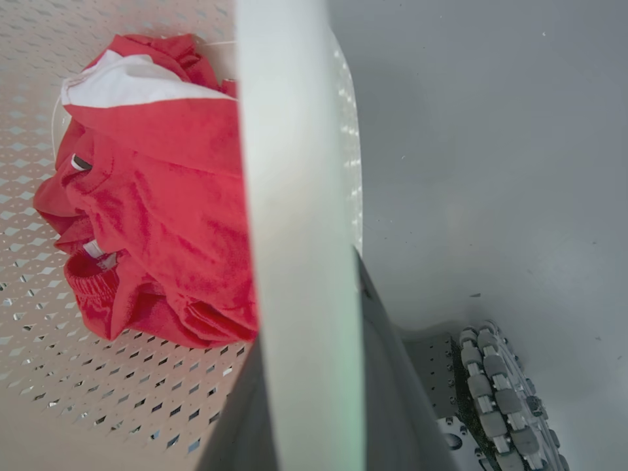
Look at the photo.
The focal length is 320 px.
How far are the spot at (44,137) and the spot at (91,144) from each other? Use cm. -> Around 9.1 cm.
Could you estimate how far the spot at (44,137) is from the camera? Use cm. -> It's roughly 29.0 cm from the lens.
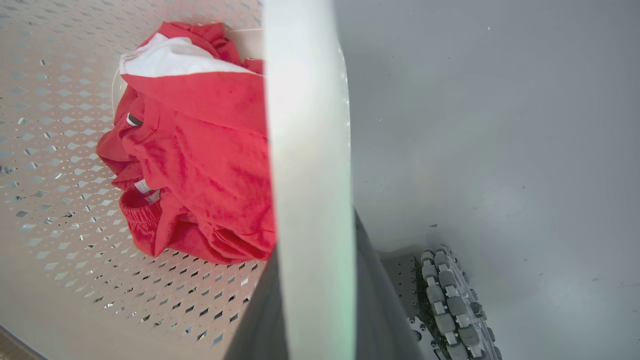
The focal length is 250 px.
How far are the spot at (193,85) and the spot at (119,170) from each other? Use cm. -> Around 17.6 cm.
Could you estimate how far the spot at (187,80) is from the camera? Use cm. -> It's roughly 19.2 cm from the lens.
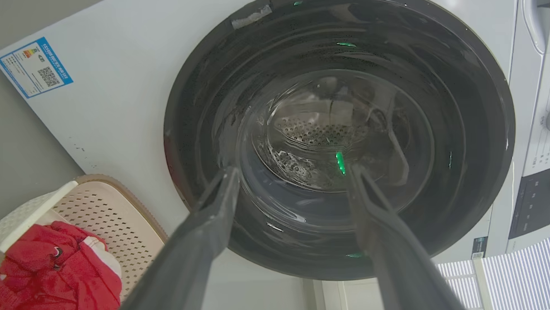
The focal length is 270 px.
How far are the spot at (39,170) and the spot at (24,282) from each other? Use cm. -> Around 18.9 cm.
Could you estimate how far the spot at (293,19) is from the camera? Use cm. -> It's roughly 31.2 cm from the lens.
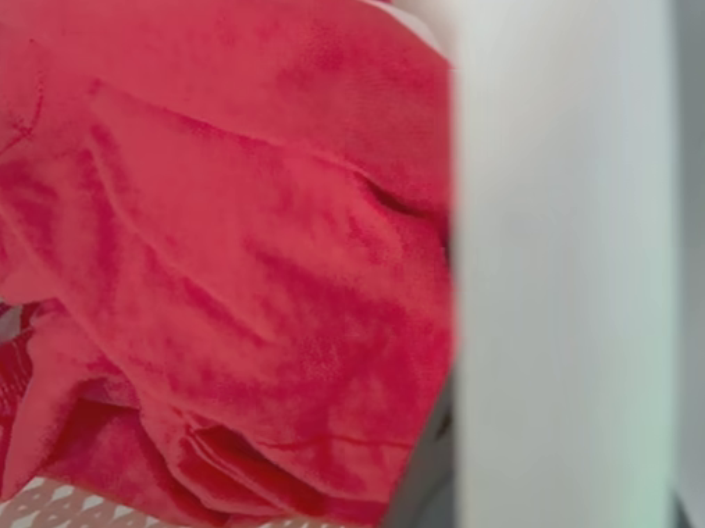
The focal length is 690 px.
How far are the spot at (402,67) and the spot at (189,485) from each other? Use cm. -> Around 17.3 cm.
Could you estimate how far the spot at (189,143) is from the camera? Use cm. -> It's roughly 23.5 cm from the lens.
